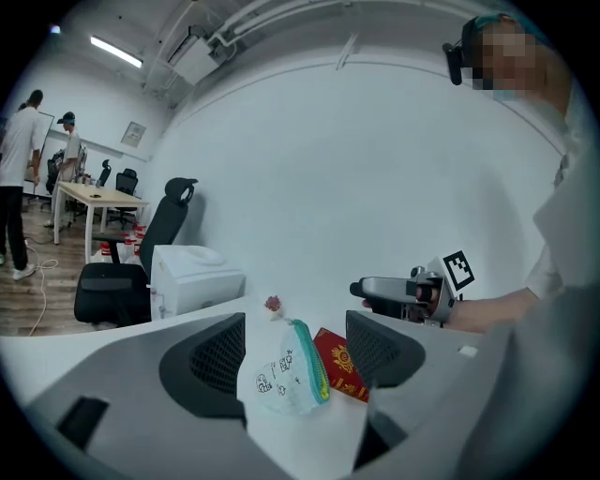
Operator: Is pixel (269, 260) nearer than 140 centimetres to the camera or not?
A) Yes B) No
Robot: A
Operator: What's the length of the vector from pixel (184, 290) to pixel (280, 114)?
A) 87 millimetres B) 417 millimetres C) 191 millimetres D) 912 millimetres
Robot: D
